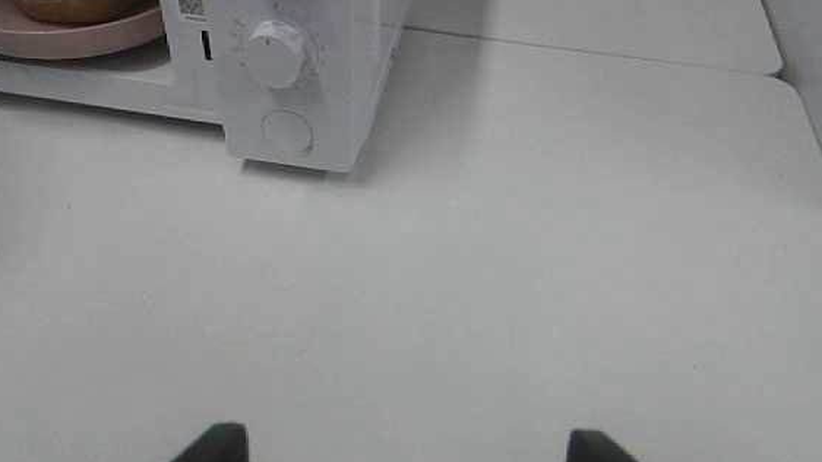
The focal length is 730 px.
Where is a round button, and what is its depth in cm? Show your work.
Position in the image: (287, 132)
Opposite edges: (264, 132), (312, 132)
Size in pixels = 312 - 264 = 48 px
True size ~ 3.3 cm
Depth = focal length * true size / size in pixels = 730 * 3.3 / 48 = 50.2 cm
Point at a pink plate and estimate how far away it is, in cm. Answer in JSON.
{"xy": [5, 35], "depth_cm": 47.7}
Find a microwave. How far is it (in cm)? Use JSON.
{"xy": [274, 51], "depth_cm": 43.3}
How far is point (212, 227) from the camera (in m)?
0.491
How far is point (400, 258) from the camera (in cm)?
48.1
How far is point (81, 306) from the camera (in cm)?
44.3
